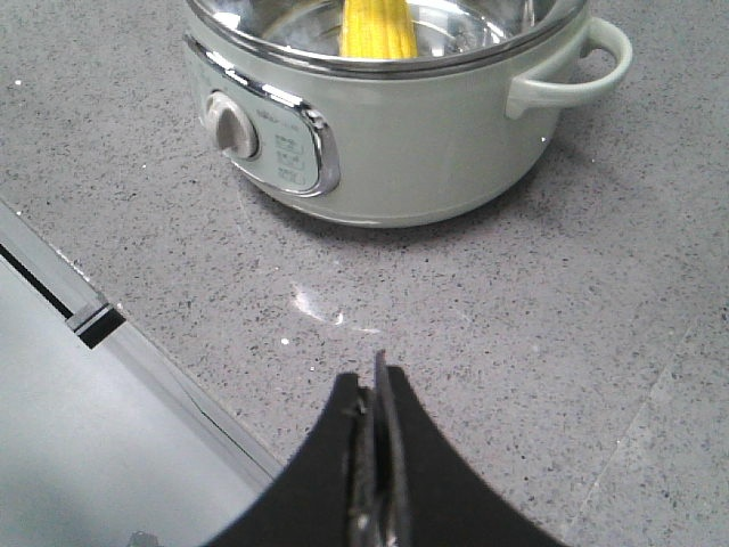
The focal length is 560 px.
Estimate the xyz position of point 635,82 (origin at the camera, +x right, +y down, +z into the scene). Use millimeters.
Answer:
(223, -144, 460)

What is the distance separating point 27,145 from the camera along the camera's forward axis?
1.420 ft

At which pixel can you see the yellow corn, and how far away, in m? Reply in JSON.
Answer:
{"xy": [376, 29], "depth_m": 0.351}

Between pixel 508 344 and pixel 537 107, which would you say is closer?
pixel 537 107

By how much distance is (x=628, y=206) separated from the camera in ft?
1.265

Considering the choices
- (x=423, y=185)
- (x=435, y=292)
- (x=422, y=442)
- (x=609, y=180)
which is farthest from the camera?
(x=609, y=180)

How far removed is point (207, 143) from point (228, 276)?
0.414 ft

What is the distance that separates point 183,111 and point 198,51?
152mm

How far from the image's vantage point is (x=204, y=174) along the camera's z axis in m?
0.412

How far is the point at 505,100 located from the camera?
0.285 meters

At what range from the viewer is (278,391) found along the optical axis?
316mm

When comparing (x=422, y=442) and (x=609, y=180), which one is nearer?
(x=422, y=442)

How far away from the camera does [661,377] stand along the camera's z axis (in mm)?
316

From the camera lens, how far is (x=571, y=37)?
28.9cm

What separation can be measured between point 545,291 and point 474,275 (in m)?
0.044

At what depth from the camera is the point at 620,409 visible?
306 millimetres

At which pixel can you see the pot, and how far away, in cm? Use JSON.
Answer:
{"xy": [399, 148], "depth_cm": 29.4}

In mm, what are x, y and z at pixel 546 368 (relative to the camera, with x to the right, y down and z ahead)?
(105, 62, 321)

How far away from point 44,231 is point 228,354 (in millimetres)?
165
